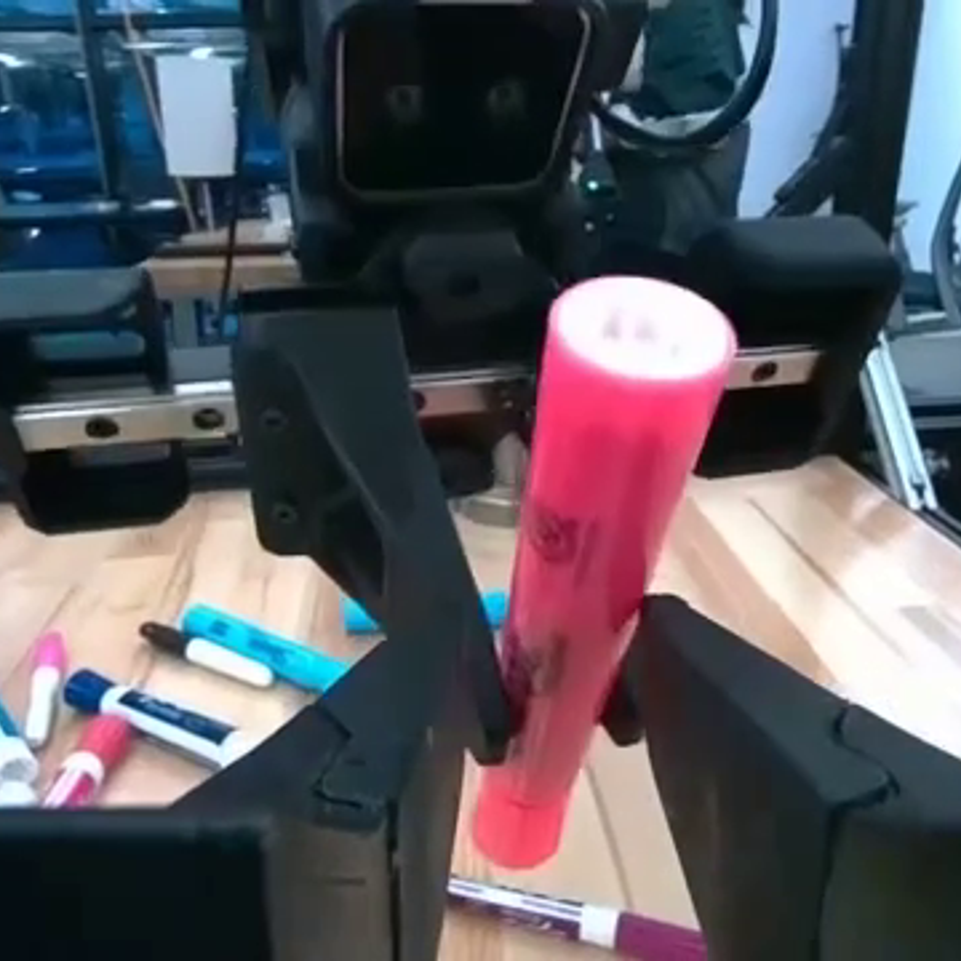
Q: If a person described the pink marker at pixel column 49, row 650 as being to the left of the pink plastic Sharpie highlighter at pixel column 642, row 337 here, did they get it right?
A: yes
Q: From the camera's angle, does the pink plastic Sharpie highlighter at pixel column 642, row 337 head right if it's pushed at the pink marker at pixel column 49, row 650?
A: no
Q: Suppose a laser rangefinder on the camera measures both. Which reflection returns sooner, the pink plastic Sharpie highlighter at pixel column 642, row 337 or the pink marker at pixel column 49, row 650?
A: the pink plastic Sharpie highlighter
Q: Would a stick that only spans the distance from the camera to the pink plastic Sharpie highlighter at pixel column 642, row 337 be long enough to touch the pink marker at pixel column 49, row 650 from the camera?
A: no
